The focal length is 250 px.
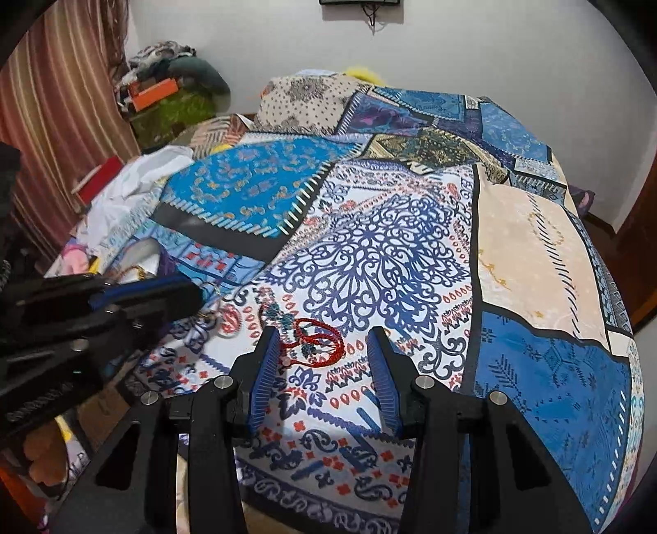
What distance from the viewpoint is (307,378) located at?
0.371 ft

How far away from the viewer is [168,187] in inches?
11.48

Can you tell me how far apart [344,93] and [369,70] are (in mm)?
855

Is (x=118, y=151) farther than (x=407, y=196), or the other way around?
(x=118, y=151)

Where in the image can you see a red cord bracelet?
(318, 335)

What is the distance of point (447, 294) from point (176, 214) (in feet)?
0.928

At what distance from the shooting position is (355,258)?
149 mm

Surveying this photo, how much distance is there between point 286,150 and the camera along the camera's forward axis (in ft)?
1.148

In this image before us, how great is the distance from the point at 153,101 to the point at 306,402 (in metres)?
1.630

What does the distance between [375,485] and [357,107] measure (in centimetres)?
63.2

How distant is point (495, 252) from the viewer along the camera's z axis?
0.163m

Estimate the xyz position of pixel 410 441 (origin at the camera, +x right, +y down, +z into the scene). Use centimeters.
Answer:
(3.8, 7.1, 8.4)

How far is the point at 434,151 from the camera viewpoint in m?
0.338

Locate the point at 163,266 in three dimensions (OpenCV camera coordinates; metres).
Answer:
(-0.126, -0.004, 0.178)

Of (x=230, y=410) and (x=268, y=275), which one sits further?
(x=268, y=275)

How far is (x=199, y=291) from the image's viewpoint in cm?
11.9

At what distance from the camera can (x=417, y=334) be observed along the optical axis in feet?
0.395

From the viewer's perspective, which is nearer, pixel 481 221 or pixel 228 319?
pixel 228 319
